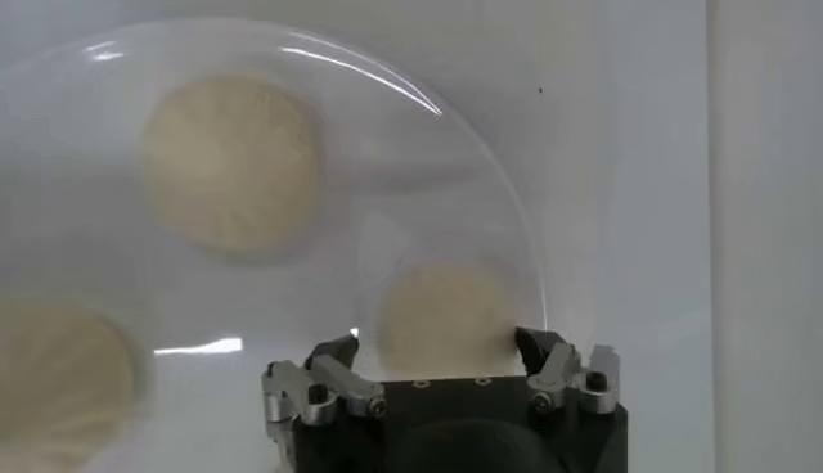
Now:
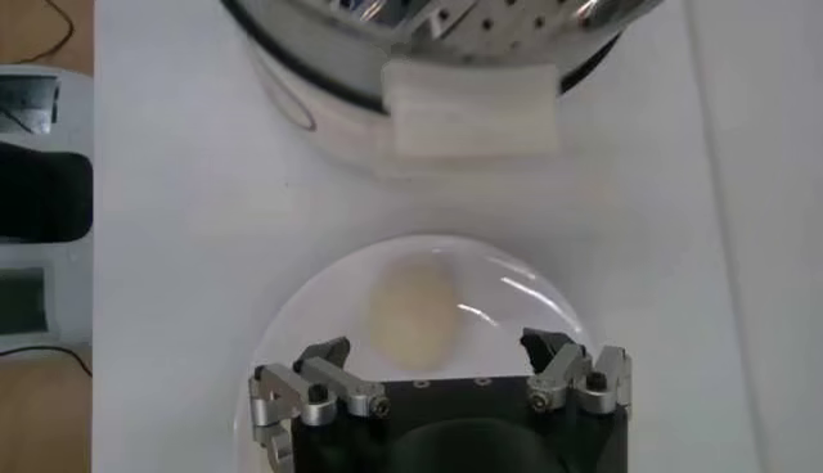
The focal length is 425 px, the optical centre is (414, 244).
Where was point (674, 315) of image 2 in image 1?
[647, 209]
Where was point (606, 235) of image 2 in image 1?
[569, 85]
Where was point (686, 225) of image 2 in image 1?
[674, 88]
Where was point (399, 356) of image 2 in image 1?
[223, 233]
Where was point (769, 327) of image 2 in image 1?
[753, 235]
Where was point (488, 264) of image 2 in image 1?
[387, 94]
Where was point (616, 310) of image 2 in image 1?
[574, 194]
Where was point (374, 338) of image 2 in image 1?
[177, 198]
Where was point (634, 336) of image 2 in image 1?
[594, 232]
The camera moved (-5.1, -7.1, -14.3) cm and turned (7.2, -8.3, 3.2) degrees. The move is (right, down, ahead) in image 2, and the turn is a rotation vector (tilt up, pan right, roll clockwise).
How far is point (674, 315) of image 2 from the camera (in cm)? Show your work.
Match in image 1: (647, 209)
Lens distortion: small
With the camera's turn undone = (647, 209) rotated by (-7.2, 8.3, -3.2) degrees = (732, 246)
Disparity in y = 246 - 315 = -69 px
Pixels from centre = 246 - 244 = 2 px
Depth = (focal length * move down - pixels from centre * move ahead) / disparity = (425 * (-7.1) - 2 * (-14.3)) / (-69) = (-3017.5 - (-28.6)) / (-69) = -2988.9 / (-69) = 43.3 cm
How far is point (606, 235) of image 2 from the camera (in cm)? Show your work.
Match in image 1: (569, 85)
Lens distortion: small
With the camera's turn undone = (569, 85) rotated by (-7.2, 8.3, -3.2) degrees = (627, 125)
Disparity in y = 125 - 235 = -110 px
Pixels from centre = 125 - 244 = -119 px
Depth = (focal length * move down - pixels from centre * move ahead) / disparity = (425 * (-7.1) - (-119) * (-14.3)) / (-110) = (-3017.5 - 1701.7) / (-110) = -4719.2 / (-110) = 42.9 cm
